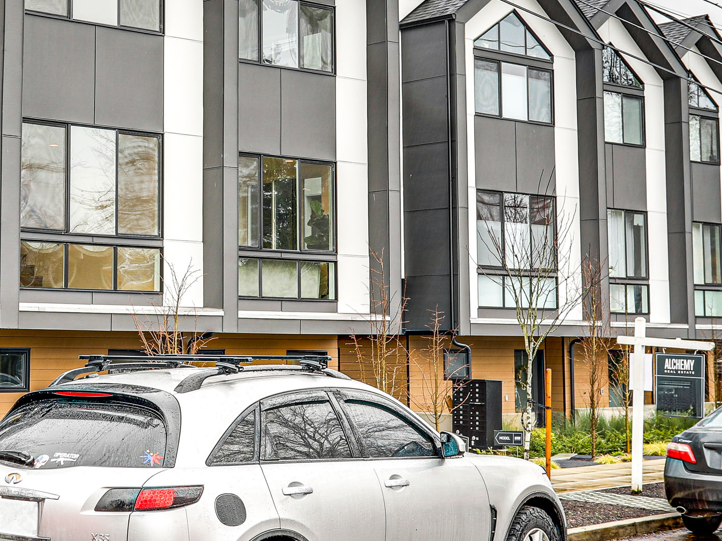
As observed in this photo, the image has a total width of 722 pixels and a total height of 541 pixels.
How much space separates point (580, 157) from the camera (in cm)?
2941

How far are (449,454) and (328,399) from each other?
3.58ft

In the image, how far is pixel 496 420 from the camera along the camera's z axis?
961 inches

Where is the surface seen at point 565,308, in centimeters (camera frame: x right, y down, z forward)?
(360, 66, 2606)

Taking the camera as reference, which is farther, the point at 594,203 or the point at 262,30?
the point at 594,203

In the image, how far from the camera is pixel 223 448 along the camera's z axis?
7.53m

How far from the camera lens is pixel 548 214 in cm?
2807

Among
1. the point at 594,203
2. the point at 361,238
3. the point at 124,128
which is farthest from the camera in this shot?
the point at 594,203

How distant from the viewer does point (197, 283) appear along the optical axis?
67.8 ft

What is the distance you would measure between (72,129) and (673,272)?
16.9 meters

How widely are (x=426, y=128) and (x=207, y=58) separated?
6.51m

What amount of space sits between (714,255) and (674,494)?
20178 millimetres

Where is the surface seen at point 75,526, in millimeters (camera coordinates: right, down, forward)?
(-1452, 1312, 7055)

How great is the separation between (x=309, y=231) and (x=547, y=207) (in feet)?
22.4

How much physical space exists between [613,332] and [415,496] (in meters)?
20.8

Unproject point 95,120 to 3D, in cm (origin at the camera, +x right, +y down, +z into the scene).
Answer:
(-374, -212, 1938)

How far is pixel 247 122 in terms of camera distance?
72.2 ft

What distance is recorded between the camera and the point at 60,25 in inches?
750

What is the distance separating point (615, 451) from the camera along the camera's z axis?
2395cm

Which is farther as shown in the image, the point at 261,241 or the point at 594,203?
the point at 594,203

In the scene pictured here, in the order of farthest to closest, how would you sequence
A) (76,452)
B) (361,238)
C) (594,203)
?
(594,203)
(361,238)
(76,452)

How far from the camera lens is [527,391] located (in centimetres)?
2795

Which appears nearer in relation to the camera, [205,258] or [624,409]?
[205,258]
